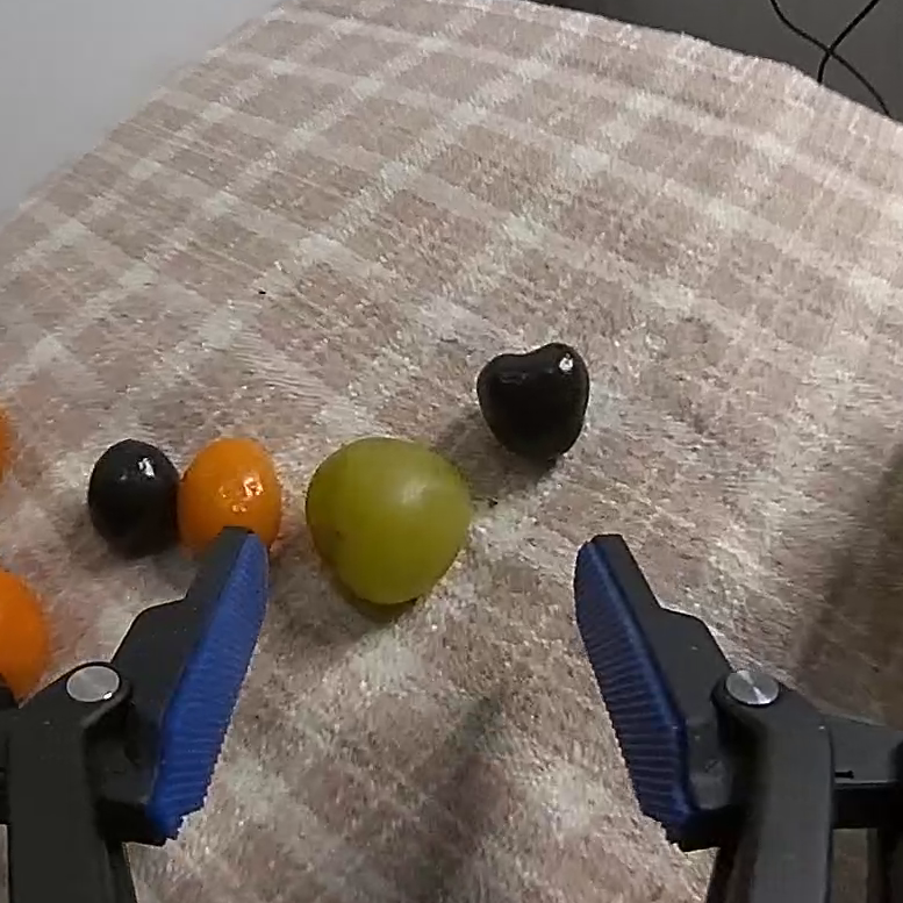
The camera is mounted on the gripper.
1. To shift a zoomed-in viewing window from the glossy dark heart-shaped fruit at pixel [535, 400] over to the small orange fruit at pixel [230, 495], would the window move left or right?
left
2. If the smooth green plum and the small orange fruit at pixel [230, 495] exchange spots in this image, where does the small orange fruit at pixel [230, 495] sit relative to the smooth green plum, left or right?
right
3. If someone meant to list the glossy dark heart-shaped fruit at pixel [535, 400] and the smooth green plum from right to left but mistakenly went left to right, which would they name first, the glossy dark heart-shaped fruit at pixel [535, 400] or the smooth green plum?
the smooth green plum
